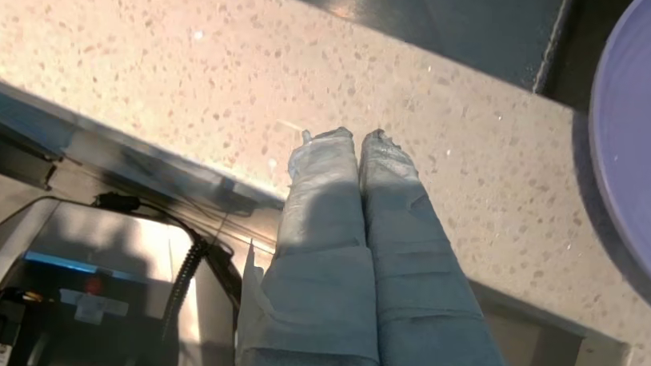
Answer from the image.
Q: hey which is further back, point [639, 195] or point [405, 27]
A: Point [405, 27].
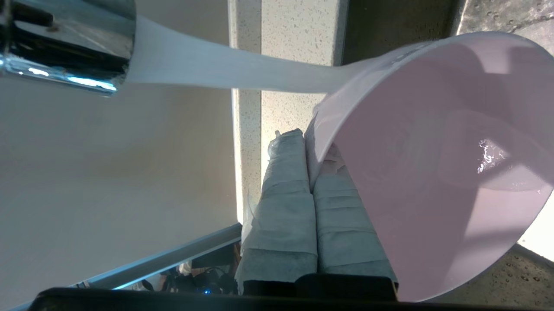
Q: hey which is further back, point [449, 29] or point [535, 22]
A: Point [449, 29].
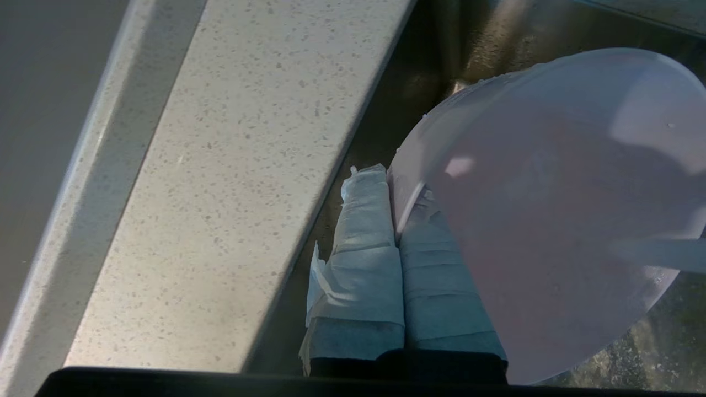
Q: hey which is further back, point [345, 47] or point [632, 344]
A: Point [632, 344].
